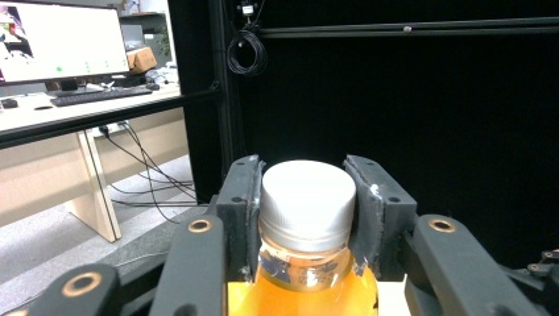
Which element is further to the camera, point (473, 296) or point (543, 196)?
point (543, 196)

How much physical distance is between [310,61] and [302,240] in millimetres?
1129

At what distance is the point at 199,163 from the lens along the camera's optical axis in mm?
1432

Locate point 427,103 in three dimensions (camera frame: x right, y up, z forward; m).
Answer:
(0.497, 0.185, 0.955)

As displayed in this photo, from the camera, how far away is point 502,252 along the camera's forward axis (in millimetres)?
982

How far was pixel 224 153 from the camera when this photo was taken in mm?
1427

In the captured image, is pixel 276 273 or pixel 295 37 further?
pixel 295 37

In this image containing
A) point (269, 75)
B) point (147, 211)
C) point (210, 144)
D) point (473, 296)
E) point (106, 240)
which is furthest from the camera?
point (147, 211)

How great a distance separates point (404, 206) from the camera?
0.231ft

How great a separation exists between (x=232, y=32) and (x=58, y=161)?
3.092 feet

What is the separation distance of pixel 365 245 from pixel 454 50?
3.300ft

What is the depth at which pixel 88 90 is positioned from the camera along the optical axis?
157.0cm

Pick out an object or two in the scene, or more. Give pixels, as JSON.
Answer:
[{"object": "cap", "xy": [307, 196]}]

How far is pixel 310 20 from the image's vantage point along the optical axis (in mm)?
1069

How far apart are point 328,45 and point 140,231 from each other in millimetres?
1397

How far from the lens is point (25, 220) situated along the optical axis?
5.678 feet

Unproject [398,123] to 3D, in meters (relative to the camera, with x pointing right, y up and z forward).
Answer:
(0.428, 0.127, 1.024)

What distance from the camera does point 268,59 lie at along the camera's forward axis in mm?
1211
